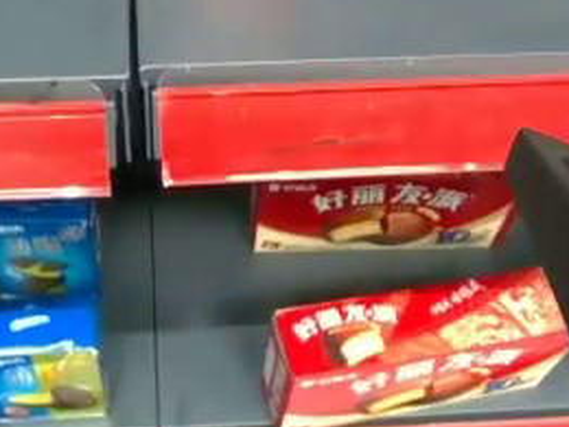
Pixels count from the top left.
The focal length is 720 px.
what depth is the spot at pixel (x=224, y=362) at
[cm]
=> 60.2 cm
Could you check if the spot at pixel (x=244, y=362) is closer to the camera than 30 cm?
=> no
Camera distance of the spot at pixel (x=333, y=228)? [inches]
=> 25.6 in
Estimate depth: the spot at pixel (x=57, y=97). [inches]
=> 11.6 in
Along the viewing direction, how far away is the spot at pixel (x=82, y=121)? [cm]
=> 29.6 cm
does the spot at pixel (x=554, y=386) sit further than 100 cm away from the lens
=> no
